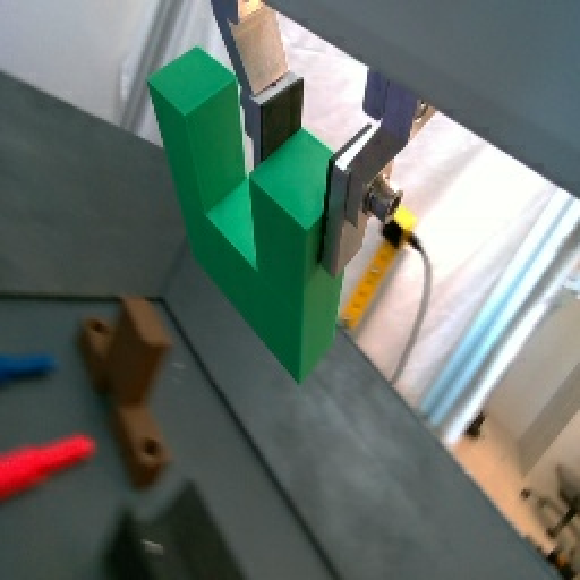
The z-distance from the camera to the spot at (300,64) is 0.726 metres.
The z-distance from the camera to the spot at (476,177) is 0.534 metres.
The z-distance from the camera to the spot at (46,408) is 0.366 metres.
The z-distance from the camera to the spot at (386,558) is 0.445 metres.
The z-distance from the camera to the spot at (109,352) is 0.398 metres.
The z-distance from the camera to the spot at (69,304) is 0.486 metres.
